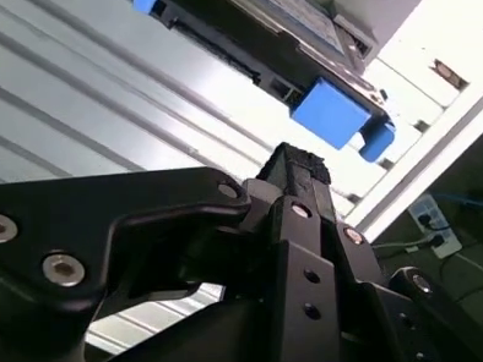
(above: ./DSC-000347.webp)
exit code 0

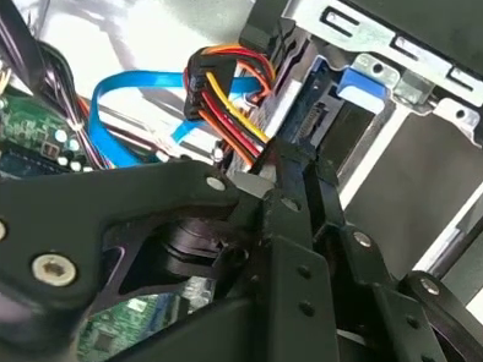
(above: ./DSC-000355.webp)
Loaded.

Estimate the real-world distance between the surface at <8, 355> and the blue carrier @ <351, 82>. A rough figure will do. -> ~14 centimeters
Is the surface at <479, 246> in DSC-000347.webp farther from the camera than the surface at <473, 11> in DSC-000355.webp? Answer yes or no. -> yes
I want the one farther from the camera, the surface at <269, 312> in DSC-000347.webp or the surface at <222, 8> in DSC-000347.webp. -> the surface at <222, 8> in DSC-000347.webp
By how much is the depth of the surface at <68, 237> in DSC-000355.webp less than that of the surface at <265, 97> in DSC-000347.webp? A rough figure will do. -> 28 centimeters
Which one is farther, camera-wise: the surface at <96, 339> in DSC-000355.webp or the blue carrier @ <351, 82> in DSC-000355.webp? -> the surface at <96, 339> in DSC-000355.webp
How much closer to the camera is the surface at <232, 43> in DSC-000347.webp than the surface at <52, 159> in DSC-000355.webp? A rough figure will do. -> 15 centimeters
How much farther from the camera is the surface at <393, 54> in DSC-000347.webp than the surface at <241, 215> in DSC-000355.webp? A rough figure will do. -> 22 centimeters
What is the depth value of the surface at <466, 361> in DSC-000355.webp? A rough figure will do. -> ~10 centimeters
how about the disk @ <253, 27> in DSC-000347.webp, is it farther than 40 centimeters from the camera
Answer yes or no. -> no
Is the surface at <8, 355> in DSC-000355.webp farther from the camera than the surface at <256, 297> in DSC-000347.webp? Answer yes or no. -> no
